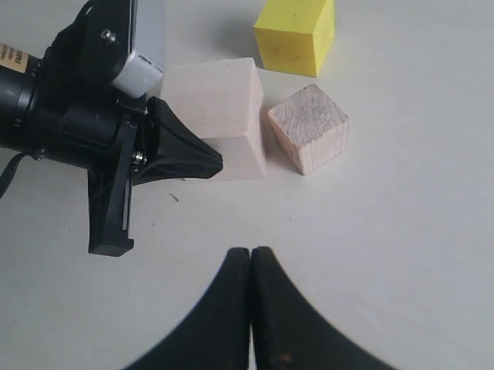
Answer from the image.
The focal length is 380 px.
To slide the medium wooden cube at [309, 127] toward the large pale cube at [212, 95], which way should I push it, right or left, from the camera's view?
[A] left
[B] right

A

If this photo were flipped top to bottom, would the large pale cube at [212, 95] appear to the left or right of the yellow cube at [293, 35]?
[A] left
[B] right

A

